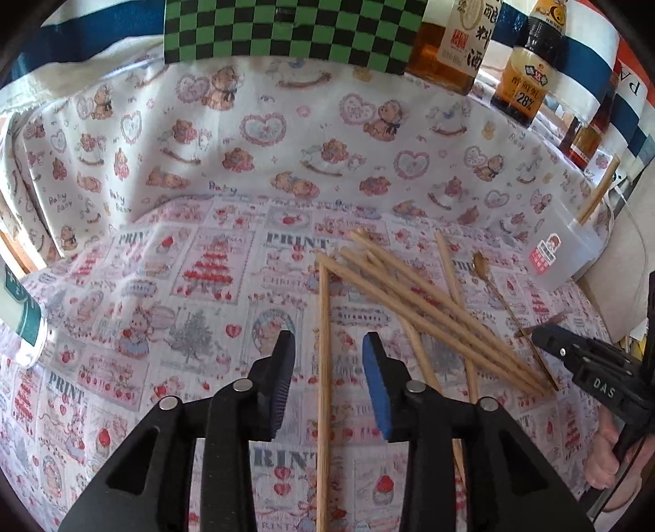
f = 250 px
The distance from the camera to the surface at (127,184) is 18.8 centimeters.
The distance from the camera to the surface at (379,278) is 19.9 centimeters.
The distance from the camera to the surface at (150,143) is 16.3 centimeters.
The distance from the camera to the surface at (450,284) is 21.2 centimeters.
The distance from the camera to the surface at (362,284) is 19.2 centimeters.
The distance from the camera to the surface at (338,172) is 21.8 centimeters.
